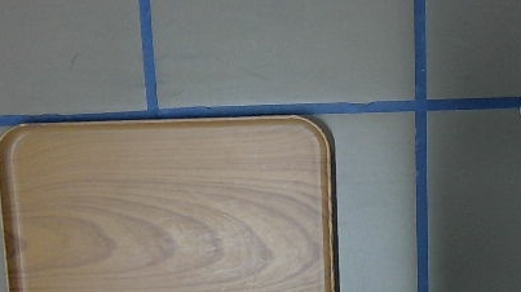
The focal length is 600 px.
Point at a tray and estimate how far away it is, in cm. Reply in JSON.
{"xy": [171, 239], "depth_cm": 55.5}
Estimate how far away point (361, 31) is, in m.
0.52
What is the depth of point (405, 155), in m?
0.54
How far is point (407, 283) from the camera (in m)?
0.55
